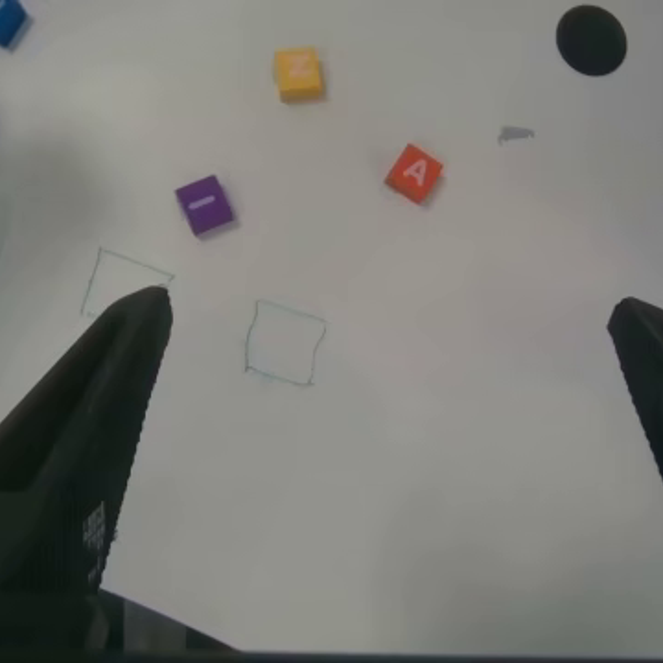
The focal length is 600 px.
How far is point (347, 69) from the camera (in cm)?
43.7
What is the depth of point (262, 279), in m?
0.414
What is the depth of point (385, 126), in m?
0.437
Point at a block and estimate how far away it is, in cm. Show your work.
Pixel: (297, 61)
Endpoints: (294, 48), (302, 101)
Size in pixels = sqrt((302 - 294)^2 + (101 - 48)^2) = 54 px
True size: about 3.6 cm
Distance from the camera = focal length * true size / size in pixels = 600 * 3.6 / 54 = 40.0 cm
